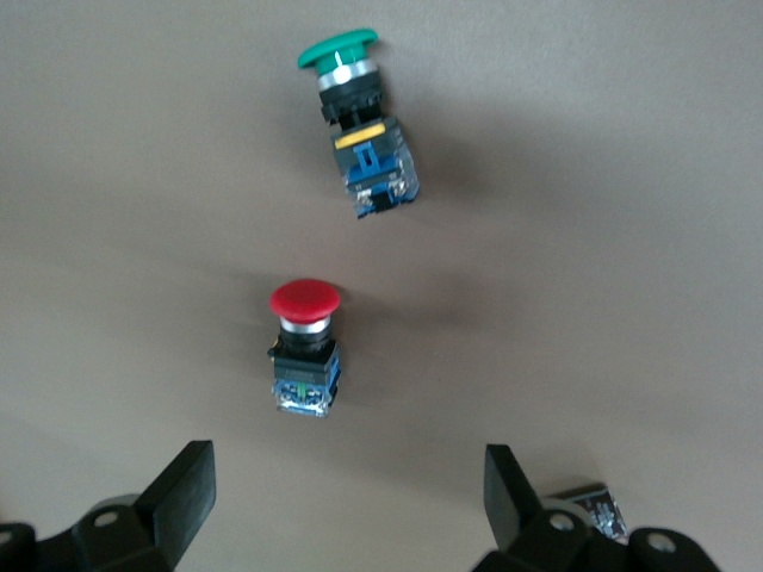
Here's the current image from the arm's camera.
**Question:** Distance from the jaw tips to the red cap along the approach axis?
**Answer:** approximately 9.7 cm

**Question:** How far left or right, up or down, and forward or back must the fingertips move to reach the green-capped button?
**Answer:** left by 0.5 cm, up by 15.8 cm, forward by 5.1 cm

**Question:** need to line up on the red cap, how much each way
**Answer:** left by 3.4 cm, up by 4.2 cm

